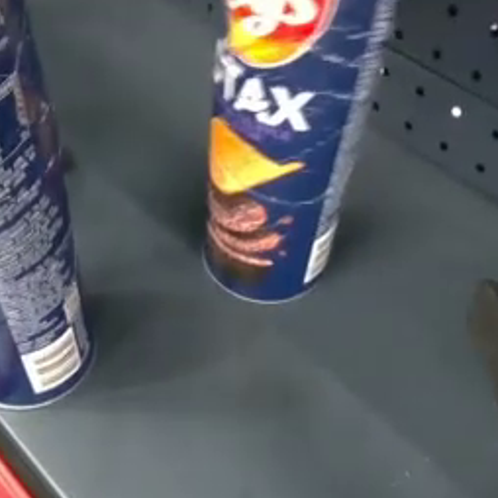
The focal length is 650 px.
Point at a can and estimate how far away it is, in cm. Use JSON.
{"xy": [310, 16], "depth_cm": 18.7}
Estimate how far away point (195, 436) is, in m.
0.282
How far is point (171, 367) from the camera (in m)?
0.302
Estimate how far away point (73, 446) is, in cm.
27.9
